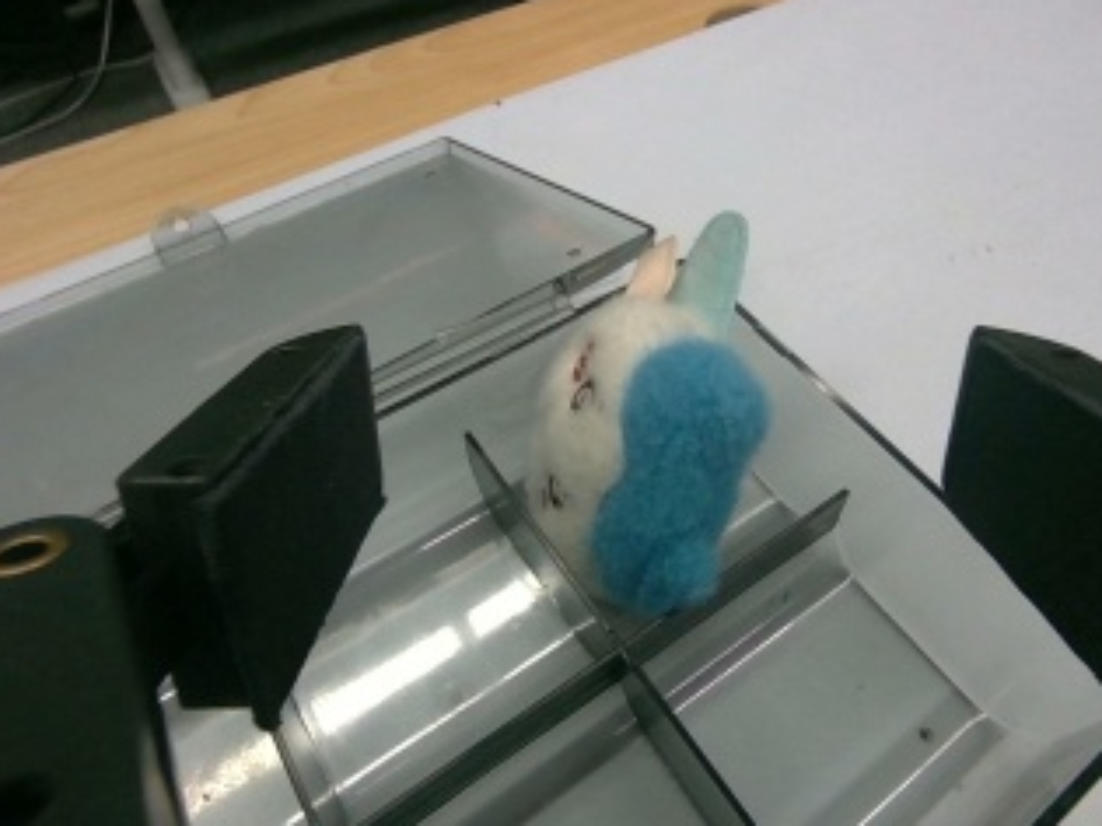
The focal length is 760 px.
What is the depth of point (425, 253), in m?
0.24
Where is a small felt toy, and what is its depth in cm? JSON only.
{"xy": [652, 428], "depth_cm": 14.1}
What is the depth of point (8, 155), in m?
1.35
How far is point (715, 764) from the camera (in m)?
0.15
